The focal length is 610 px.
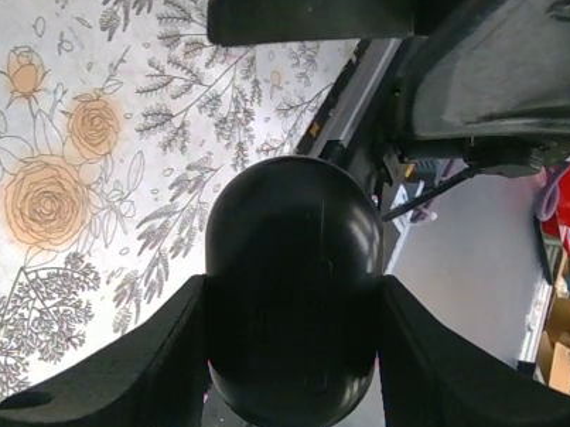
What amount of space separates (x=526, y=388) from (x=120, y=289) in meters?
0.248

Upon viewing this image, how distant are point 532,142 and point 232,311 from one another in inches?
12.76

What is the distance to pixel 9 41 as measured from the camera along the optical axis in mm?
250

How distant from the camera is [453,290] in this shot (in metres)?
0.620

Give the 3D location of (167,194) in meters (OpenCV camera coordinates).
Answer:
(-0.061, -0.010, 0.318)

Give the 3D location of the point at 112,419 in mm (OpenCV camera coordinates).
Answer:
(-20, 24, 71)

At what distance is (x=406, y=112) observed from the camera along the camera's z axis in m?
0.107

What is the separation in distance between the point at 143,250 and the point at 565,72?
0.231m

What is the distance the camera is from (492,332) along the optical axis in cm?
72.1

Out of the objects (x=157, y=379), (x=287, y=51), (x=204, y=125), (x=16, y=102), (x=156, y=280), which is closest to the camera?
(x=157, y=379)

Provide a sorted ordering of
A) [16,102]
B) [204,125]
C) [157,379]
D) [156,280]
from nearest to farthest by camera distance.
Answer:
[157,379] < [16,102] < [156,280] < [204,125]

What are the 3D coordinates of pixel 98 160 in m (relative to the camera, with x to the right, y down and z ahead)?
(-0.086, -0.025, 0.285)

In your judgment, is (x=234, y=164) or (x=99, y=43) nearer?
(x=99, y=43)

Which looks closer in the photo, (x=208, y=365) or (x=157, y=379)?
(x=157, y=379)

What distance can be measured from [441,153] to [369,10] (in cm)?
30.0

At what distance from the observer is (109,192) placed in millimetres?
291

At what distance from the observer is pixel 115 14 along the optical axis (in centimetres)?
28.9

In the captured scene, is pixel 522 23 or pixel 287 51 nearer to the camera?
pixel 522 23

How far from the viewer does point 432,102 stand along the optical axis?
105 millimetres

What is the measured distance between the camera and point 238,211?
0.125 m

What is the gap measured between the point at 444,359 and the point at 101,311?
0.229 m

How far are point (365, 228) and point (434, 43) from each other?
0.041 meters

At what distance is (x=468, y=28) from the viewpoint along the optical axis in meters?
0.103
